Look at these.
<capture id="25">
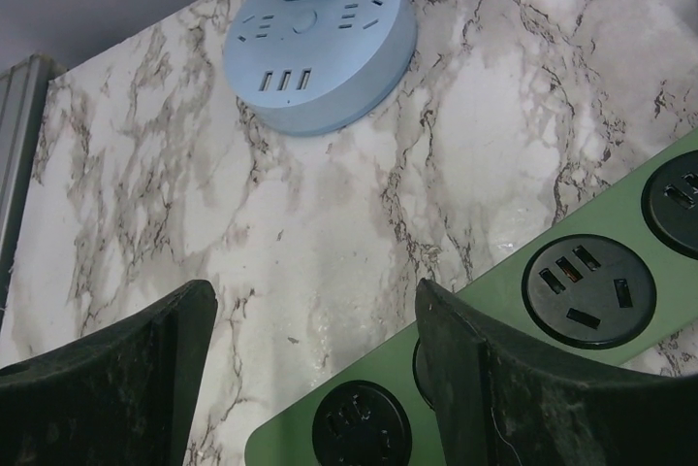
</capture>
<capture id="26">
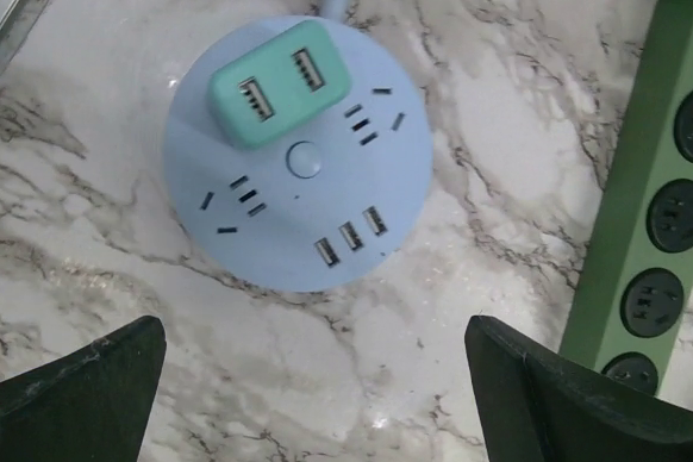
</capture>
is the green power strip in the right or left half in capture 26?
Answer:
right
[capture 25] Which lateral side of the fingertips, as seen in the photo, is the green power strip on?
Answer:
right
